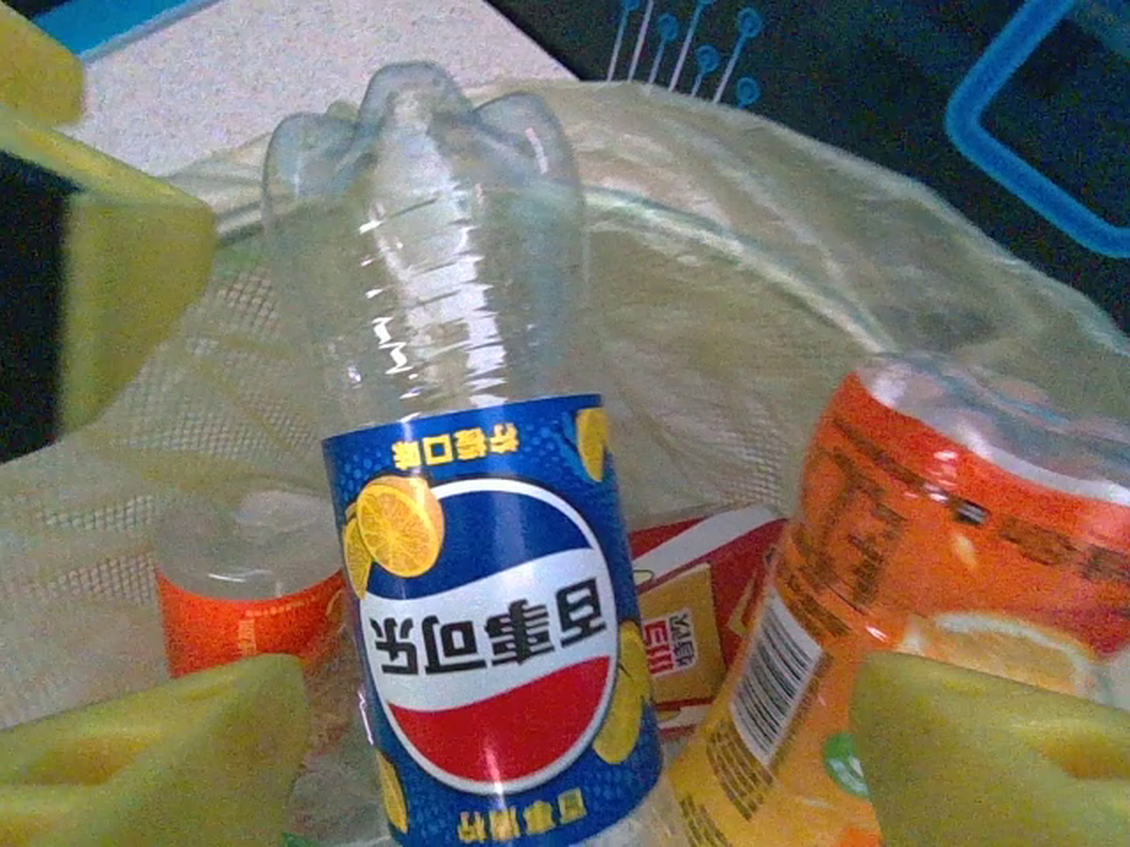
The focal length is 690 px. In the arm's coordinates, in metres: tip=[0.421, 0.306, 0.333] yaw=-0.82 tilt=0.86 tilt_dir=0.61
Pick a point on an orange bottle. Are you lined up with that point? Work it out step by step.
Orange bottle: pixel (919, 549)
Going straight down, the gripper lands at: (548, 695)
Offset right in the picture ≈ 0.056 m
Offset up in the picture ≈ 0.020 m
Picture right, in the arm's axes = (cos(yaw), sin(yaw)) = (cos(-0.82), sin(-0.82)) = (0.682, -0.731)
Picture up, in the arm's axes = (-sin(yaw), cos(yaw)) = (0.731, 0.682)
Move = offset right * picture right + offset up * picture up = 0.056 * (0.682, -0.731) + 0.020 * (0.731, 0.682) = (0.053, -0.027) m
New position = tip + move = (0.421, 0.306) + (0.053, -0.027) = (0.474, 0.279) m
Length of the move = sqrt(0.053^2 + (-0.027)^2) = 0.059 m
Lined up (within 0.02 m)? 0.059 >= 0.02, so no
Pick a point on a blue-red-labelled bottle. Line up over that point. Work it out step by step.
Blue-red-labelled bottle: pixel (486, 584)
Going straight down, the gripper lands at: (548, 695)
Offset right in the picture ≈ -0.012 m
Offset up in the picture ≈ 0.018 m
Picture right, in the arm's axes = (cos(yaw), sin(yaw)) = (cos(-0.82), sin(-0.82)) = (0.682, -0.731)
Picture up, in the arm's axes = (-sin(yaw), cos(yaw)) = (0.731, 0.682)
Move = offset right * picture right + offset up * picture up = -0.012 * (0.682, -0.731) + 0.018 * (0.731, 0.682) = (0.005, 0.021) m
New position = tip + move = (0.421, 0.306) + (0.005, 0.021) = (0.426, 0.327) m
Length of the move = sqrt(0.005^2 + 0.021^2) = 0.022 m
Already lined up (within 0.02 m)? 0.022 >= 0.02, so no
